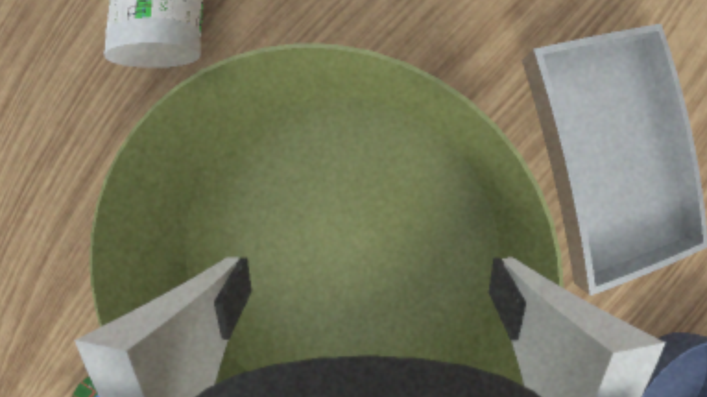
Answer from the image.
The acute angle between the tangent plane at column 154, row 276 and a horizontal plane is 85°.
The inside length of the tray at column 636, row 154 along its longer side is 139 mm.
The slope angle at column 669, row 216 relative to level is 0°.
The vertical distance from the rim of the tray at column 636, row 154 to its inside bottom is 23 mm.
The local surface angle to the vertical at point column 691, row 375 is 90°.
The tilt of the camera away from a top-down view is 9°.
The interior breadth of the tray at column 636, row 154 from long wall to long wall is 88 mm.
